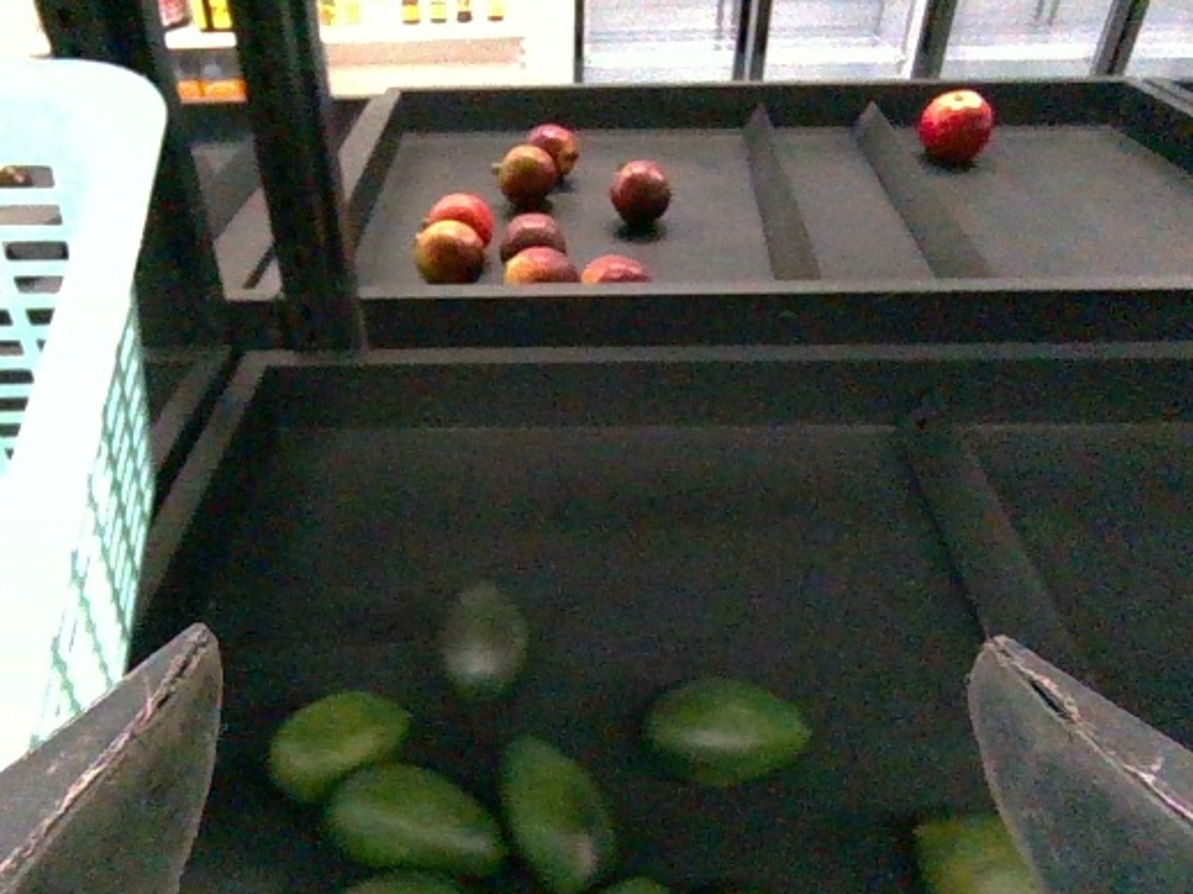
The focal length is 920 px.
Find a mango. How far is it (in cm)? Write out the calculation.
Location: (557, 812)
Endpoints: (509, 746), (599, 880)
Apparent size = sqrt((599 - 509)**2 + (880 - 746)**2) = 161 px
True size ~ 8.2 cm
Distance from the camera = focal length * true size / apparent size = 920 * 8.2 / 161 = 46.9 cm
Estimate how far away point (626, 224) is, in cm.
110.0
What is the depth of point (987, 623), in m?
0.612
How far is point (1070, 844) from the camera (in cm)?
8.4
